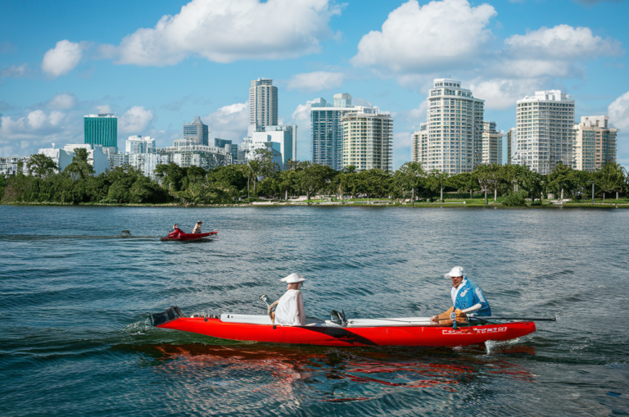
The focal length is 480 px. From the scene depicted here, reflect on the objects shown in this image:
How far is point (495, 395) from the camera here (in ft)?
37.1

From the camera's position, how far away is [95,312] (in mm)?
18141

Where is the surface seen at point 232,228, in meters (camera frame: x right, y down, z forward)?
(-10.33, 2.47, 60.28)

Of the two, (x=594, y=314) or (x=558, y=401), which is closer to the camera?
(x=558, y=401)

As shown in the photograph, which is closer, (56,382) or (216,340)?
(56,382)

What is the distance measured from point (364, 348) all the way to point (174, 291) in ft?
37.1

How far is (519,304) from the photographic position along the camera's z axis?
20.2 metres

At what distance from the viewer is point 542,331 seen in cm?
1619

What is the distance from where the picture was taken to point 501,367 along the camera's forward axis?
13086 mm

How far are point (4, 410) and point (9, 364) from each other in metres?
3.01

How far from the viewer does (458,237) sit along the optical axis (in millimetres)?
49375

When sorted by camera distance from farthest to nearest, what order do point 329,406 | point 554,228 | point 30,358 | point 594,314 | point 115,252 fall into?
1. point 554,228
2. point 115,252
3. point 594,314
4. point 30,358
5. point 329,406

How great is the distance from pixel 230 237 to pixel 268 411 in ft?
128

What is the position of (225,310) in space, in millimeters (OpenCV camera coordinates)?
(-3503, 4003, 18938)

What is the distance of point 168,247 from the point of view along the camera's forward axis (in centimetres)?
3975

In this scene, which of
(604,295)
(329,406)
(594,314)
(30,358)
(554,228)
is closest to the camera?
(329,406)

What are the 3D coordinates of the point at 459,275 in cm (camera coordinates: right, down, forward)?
(412, 190, 1360)

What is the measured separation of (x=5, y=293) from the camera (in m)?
20.8

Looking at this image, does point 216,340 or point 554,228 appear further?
point 554,228

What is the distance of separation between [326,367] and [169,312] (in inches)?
195

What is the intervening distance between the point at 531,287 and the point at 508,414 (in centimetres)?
1512

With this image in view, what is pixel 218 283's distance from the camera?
79.1 ft

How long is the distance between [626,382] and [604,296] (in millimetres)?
10923
